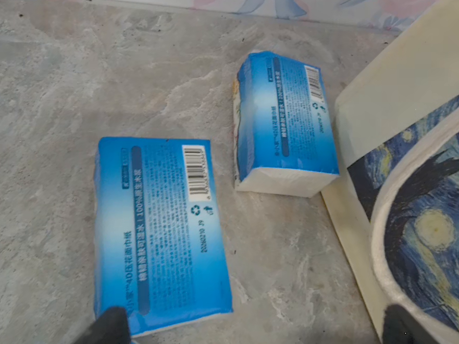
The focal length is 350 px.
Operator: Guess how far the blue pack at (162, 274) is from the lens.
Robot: Close to 23.7 cm.
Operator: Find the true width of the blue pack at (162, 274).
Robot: Something like 8.7 cm.
